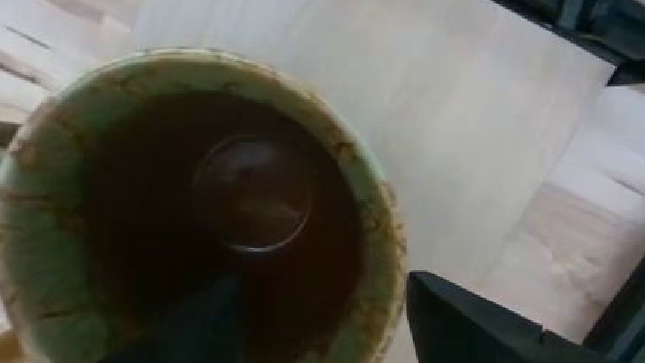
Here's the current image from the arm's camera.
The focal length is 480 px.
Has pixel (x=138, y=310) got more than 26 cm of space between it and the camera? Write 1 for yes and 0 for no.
0
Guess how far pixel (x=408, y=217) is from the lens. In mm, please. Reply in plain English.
From the lens, pixel (x=408, y=217) is about 222 mm away.
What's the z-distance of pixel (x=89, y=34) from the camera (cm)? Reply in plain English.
The depth of pixel (x=89, y=34) is 25.2 cm.
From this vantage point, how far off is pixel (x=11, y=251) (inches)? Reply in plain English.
In this image, the depth of pixel (x=11, y=251) is roughly 4.2 in.
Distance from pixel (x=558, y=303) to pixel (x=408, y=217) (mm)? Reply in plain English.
The distance separating pixel (x=408, y=217) and pixel (x=558, y=303) is roughly 122 mm.
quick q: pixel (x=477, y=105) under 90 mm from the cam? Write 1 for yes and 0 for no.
0
